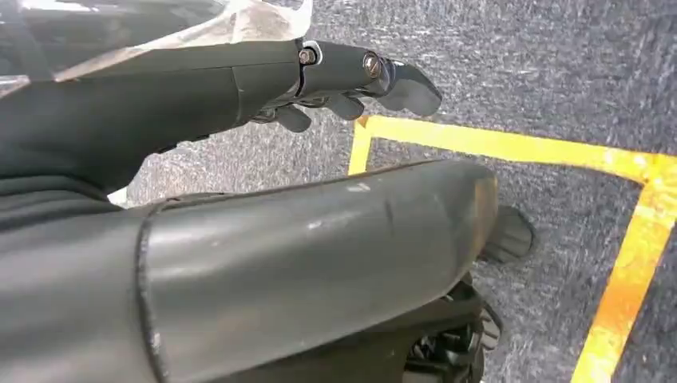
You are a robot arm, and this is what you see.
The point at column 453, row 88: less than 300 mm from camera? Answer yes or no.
no

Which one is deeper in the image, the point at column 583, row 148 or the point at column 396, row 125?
point at column 396, row 125

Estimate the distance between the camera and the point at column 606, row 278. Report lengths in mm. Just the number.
501

